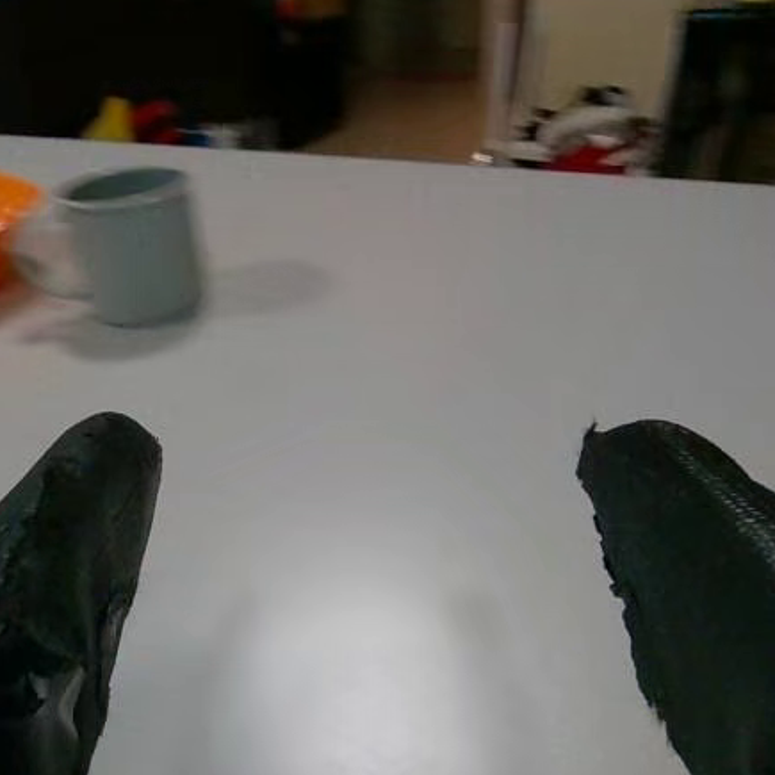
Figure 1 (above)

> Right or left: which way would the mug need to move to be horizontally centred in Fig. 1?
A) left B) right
B) right
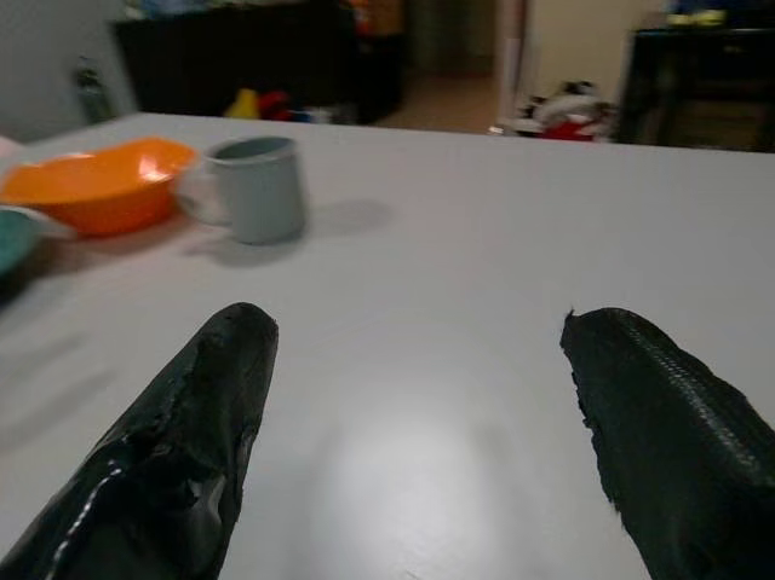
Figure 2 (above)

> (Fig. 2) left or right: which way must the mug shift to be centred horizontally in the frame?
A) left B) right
B) right
